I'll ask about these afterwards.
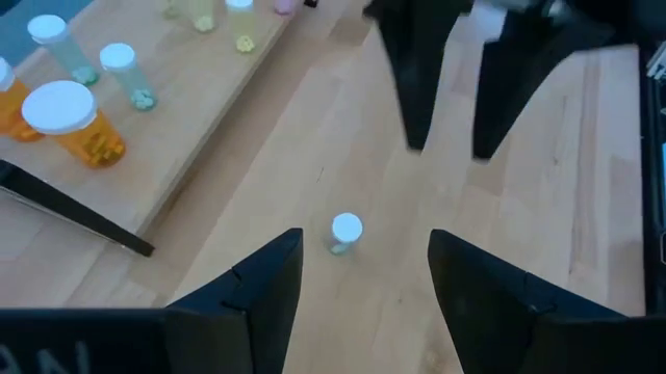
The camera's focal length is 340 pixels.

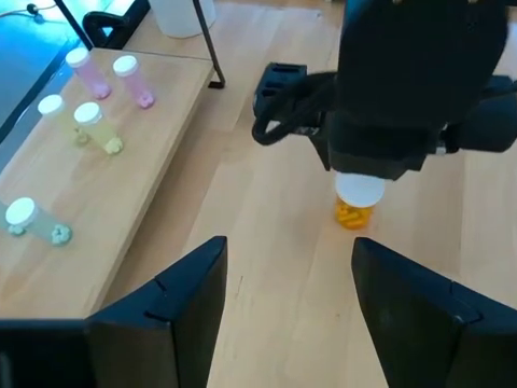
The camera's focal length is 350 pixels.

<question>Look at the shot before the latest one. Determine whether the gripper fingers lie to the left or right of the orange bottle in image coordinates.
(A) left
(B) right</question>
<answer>B</answer>
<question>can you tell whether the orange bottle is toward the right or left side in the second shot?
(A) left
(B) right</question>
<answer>B</answer>
